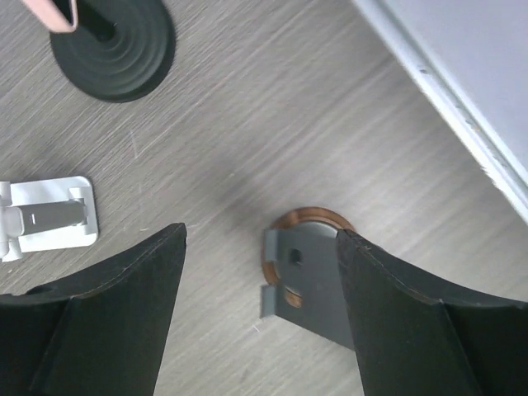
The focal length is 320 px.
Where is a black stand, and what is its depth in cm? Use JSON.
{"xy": [116, 58], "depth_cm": 28.3}
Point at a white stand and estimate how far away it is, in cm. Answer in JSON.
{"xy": [46, 214], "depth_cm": 24.3}
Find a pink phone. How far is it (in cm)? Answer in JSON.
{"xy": [58, 14], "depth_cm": 17.2}
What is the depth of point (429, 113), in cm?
29.0
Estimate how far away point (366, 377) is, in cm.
10.6
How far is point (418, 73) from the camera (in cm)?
28.8
